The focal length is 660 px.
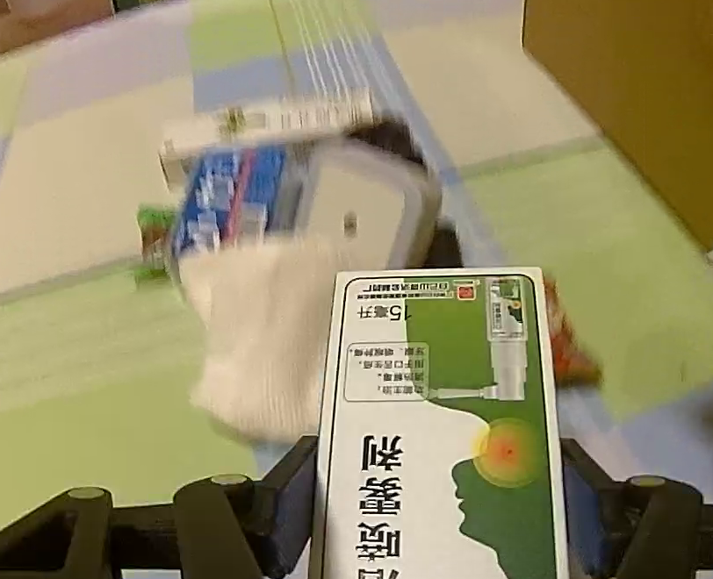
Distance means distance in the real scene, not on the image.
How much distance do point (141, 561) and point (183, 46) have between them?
478 mm

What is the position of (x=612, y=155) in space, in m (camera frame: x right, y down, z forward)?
(0.154, -0.082, 0.371)

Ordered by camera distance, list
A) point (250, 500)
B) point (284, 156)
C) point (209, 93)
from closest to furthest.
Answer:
point (250, 500) → point (284, 156) → point (209, 93)

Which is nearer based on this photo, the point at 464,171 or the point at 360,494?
the point at 360,494

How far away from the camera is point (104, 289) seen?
332mm

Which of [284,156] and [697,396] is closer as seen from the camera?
[697,396]

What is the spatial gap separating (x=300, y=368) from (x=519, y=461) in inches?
5.59

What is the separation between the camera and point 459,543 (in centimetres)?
11.7

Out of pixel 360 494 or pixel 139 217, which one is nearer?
pixel 360 494

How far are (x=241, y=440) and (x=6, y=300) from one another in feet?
0.564

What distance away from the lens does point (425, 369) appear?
14.1cm

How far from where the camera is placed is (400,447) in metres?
0.131

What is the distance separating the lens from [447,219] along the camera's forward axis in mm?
347

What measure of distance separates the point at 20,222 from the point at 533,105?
33.9cm

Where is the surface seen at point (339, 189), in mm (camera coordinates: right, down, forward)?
(-8, -45, 298)

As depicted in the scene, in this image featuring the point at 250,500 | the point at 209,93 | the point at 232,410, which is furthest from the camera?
the point at 209,93

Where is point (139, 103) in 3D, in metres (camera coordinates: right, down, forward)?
(-0.160, -0.133, 0.444)

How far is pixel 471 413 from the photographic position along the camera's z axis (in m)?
0.134

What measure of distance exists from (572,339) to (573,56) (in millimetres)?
207

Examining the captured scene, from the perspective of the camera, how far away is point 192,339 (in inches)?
12.11

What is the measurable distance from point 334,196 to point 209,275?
0.227ft

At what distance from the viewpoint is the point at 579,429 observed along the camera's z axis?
258 millimetres

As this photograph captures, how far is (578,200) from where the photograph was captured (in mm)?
348
